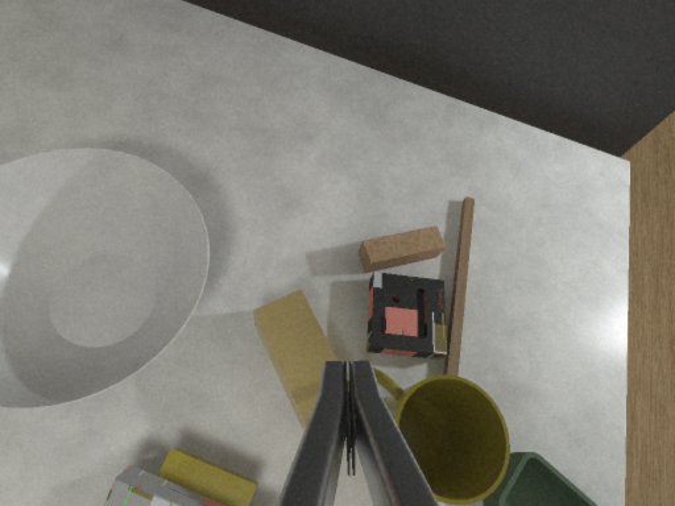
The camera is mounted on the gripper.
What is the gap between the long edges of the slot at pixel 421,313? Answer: 1.0 centimetres
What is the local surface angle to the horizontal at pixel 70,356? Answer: 49 degrees
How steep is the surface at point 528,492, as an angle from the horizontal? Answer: 0 degrees
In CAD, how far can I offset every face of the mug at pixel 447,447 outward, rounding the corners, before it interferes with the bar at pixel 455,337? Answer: 0.6 centimetres
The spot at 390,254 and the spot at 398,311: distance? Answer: 6.3 centimetres
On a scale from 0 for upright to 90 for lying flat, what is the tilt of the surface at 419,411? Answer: 90 degrees
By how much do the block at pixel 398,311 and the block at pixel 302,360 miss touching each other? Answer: 4.3 centimetres
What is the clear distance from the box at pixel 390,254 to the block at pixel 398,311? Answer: 0.7 centimetres
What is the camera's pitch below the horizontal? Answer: 63 degrees
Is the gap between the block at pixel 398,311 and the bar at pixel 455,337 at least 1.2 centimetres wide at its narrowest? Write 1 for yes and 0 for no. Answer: 0
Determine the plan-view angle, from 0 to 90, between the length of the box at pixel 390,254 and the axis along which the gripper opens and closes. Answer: 15 degrees
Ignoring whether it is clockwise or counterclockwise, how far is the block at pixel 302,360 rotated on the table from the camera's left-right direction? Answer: 62 degrees
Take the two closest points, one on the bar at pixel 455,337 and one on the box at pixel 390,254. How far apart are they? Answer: 2.3 centimetres
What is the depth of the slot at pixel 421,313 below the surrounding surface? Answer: 0.7 centimetres
